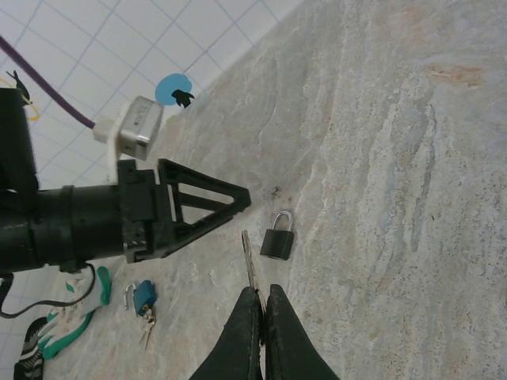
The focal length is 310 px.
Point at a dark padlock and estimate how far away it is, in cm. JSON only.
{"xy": [277, 245], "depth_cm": 30.7}
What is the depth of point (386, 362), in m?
0.213
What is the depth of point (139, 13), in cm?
52.2
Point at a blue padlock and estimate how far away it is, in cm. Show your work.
Position in the image: (145, 296)
Edges: (144, 280), (144, 313)
Size in the image = 313 - 280 = 33 px
Real size: about 4.4 cm
Depth = focal length * real size / size in the image = 310 * 4.4 / 33 = 41.3 cm
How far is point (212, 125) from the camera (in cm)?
52.2
